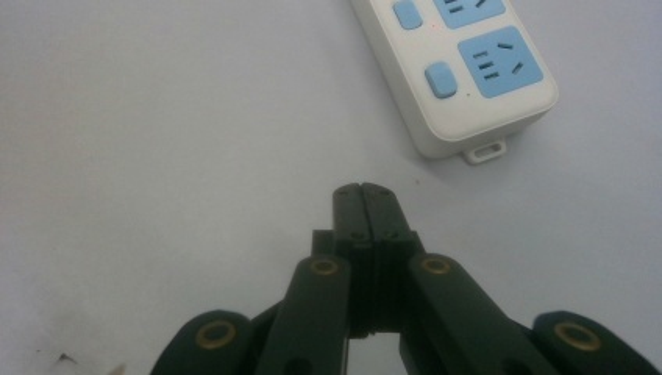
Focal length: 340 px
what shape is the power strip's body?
It's a long rectangular block with rounded corners.
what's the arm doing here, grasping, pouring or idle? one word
Idle
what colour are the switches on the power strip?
They're light blue.
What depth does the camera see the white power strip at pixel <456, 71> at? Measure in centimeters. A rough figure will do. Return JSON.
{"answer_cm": 17}
